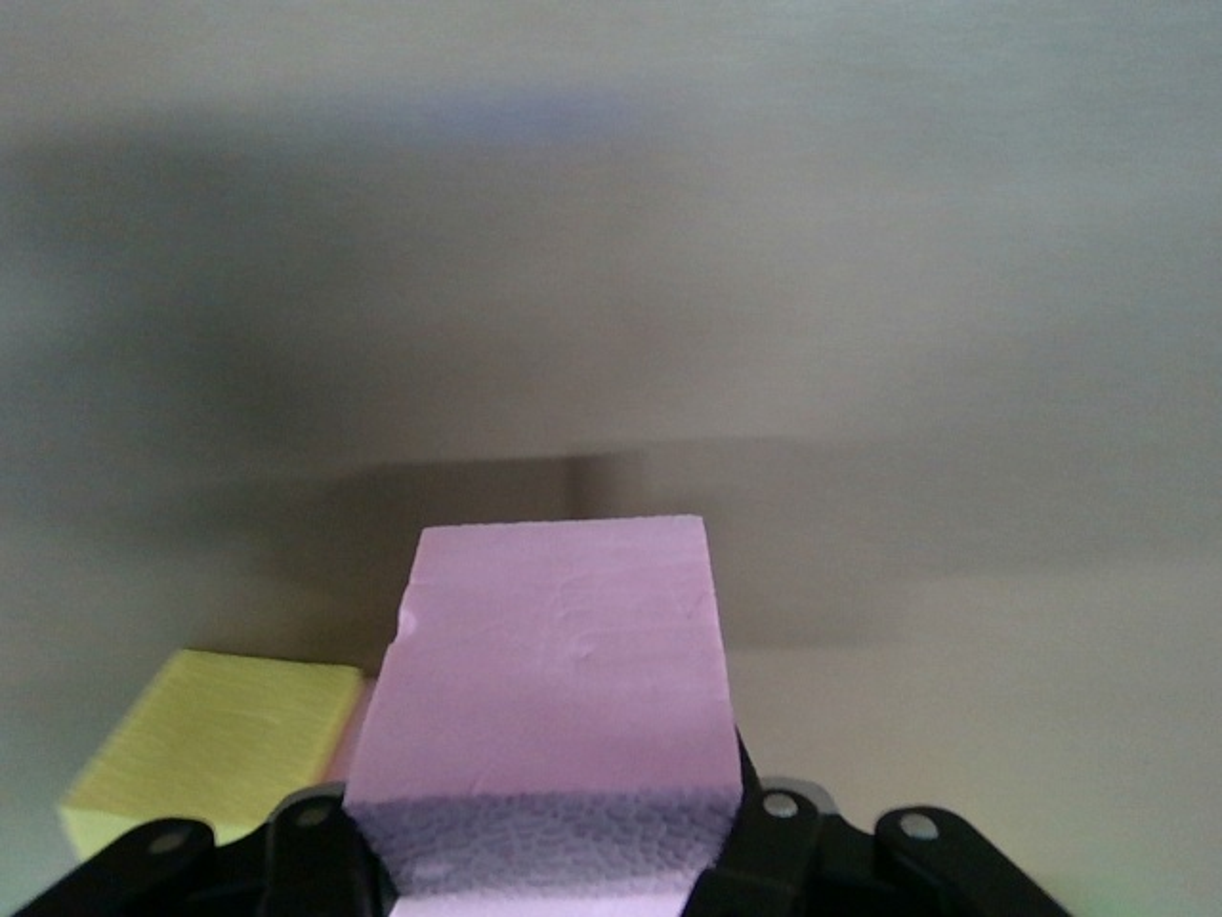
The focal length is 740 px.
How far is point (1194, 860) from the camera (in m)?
0.275
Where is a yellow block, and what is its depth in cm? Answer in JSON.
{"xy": [226, 734], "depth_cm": 21.0}
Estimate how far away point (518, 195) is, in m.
0.170
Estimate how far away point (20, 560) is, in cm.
22.8
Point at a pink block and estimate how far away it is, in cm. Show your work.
Position in the image: (548, 746)
Edge pixels: (368, 714), (727, 703)
Span in the image = √((727 - 368)² + (714 - 703)²) = 359 px
Actual span ≈ 5.8 cm
Distance from the camera = focal length × actual span / span in the image = 740 × 5.8 / 359 = 12.0 cm
